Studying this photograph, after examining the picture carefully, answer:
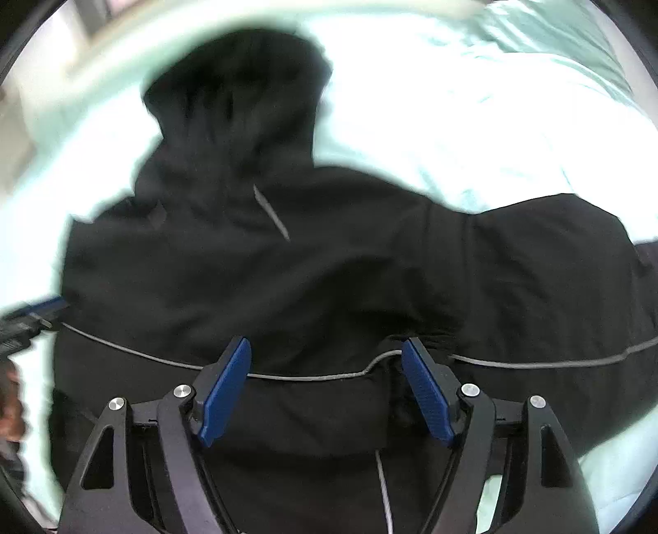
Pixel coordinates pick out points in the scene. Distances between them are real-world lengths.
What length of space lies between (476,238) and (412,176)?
0.299ft

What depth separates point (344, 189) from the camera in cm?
20.9

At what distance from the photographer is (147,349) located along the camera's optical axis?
0.170 metres

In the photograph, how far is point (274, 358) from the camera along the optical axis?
0.168 meters

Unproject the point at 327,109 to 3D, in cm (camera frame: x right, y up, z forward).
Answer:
(0.0, 20.4, 26.8)

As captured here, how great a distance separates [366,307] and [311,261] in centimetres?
5.3

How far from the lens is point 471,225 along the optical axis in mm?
190

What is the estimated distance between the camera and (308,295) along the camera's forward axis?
7.17 inches

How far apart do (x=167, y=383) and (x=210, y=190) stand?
0.174 metres

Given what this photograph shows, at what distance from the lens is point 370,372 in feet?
0.525

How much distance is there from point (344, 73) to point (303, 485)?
476mm

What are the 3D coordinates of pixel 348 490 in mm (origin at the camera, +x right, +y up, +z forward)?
(14, -152, 128)

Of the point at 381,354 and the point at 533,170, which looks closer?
the point at 381,354

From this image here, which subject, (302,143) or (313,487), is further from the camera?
(302,143)

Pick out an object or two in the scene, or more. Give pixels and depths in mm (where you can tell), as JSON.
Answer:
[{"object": "hood", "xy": [234, 94], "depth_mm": 257}, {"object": "sleeve", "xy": [555, 254]}, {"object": "bedding", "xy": [473, 102], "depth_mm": 262}, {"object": "short pale strip", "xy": [271, 211], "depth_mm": 208}, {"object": "jacket", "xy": [329, 267], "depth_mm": 187}]

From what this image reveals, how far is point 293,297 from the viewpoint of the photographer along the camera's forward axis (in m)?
0.183

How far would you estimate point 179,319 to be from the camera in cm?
18.0
